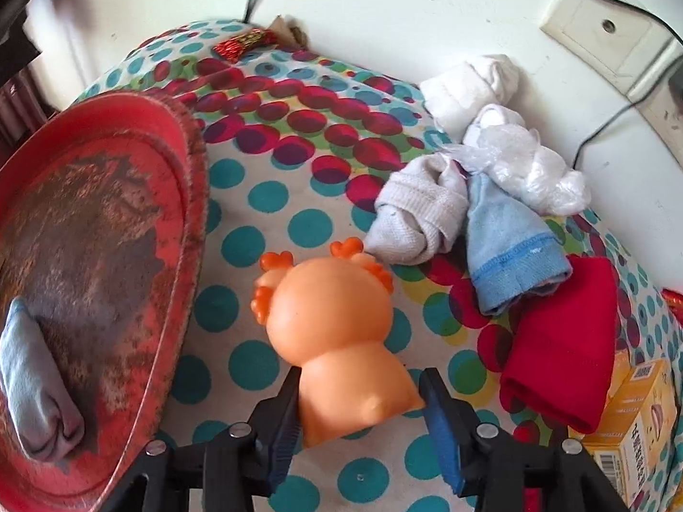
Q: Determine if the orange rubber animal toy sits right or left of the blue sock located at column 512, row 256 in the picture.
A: Left.
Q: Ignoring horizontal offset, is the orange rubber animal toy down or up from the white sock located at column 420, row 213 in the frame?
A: Down.
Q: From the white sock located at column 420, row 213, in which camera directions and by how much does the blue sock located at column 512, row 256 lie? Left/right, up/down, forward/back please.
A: 1.7 in to the right; 0.9 in down; 0.5 in back.
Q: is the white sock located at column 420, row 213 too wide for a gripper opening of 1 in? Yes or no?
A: Yes.
